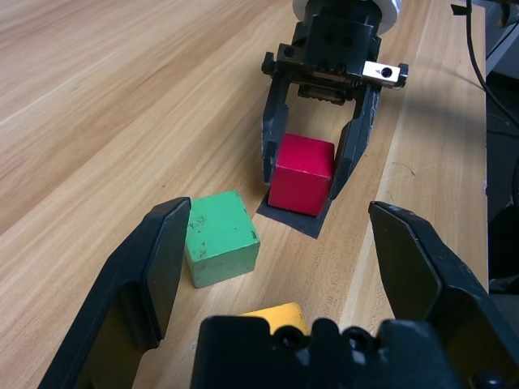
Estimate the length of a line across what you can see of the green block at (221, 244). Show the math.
Actual size ≈ 5.2 cm
Endpoints: (208, 197), (230, 277)
Apparent size = √((230 - 208)² + (277 - 197)²) = 83 px
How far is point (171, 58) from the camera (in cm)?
35.5
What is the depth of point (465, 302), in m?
0.074
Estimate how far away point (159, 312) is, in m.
0.085
